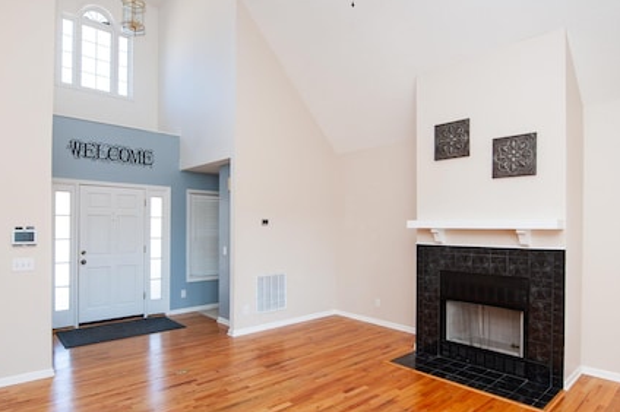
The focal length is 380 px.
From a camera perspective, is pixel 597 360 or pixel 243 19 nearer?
pixel 597 360

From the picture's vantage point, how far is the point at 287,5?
4.90 metres

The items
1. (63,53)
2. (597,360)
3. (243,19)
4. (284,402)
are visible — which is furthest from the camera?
(63,53)

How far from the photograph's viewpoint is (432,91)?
440 centimetres

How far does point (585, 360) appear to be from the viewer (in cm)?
376

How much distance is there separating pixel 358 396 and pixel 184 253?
4.27 meters

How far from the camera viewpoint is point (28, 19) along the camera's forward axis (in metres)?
3.68

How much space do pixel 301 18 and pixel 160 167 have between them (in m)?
3.28

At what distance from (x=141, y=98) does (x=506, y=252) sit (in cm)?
642

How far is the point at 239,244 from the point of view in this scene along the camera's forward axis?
202 inches

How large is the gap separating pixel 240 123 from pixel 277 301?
101 inches

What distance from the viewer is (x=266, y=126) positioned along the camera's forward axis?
5.51 metres

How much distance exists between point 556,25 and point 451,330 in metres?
3.19

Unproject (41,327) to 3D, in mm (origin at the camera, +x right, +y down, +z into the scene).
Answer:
(-2576, 1179, 3621)

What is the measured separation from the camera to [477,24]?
3.83 metres

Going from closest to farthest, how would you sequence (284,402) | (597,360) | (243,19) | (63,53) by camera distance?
1. (284,402)
2. (597,360)
3. (243,19)
4. (63,53)

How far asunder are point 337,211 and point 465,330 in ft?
9.35

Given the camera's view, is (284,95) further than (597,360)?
Yes

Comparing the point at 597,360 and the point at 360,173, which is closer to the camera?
the point at 597,360

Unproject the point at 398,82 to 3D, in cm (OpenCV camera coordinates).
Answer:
(110, -152, 483)

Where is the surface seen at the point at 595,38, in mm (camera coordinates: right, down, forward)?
(2515, -1463, 3452)

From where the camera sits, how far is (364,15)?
4433mm

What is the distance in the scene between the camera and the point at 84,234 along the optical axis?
5.67 meters
